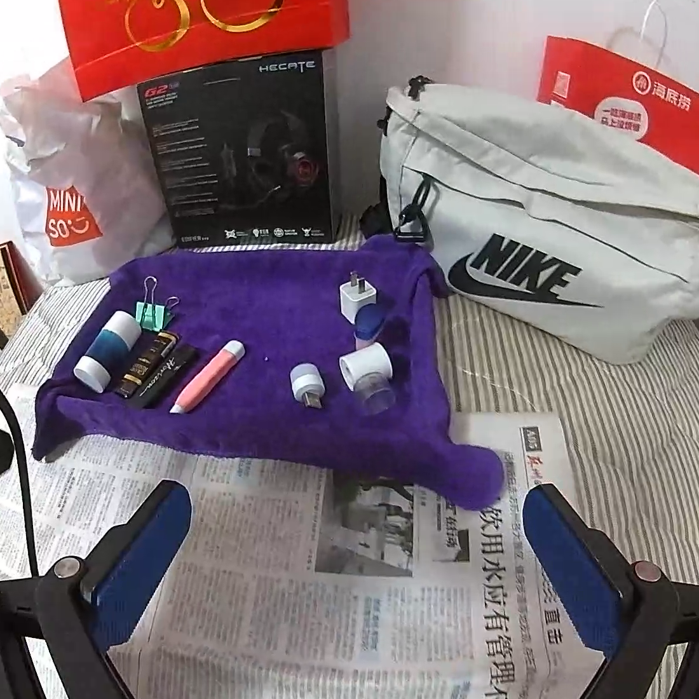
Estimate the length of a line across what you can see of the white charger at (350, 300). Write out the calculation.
True size ≈ 3.5 cm
Opposite edges: (341, 310), (369, 282)
Size in pixels = √((369 - 341)² + (310 - 282)²) = 40 px
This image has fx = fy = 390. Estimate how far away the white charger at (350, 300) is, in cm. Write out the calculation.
Depth = focal length · true size / size in pixels = 390 · 3.5 / 40 = 34.1 cm
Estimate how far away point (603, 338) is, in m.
0.300
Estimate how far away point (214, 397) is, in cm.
29.9
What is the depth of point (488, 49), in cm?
31.7
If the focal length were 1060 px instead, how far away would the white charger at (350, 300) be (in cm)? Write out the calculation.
Depth = focal length · true size / size in pixels = 1060 · 3.5 / 40 = 92.8 cm
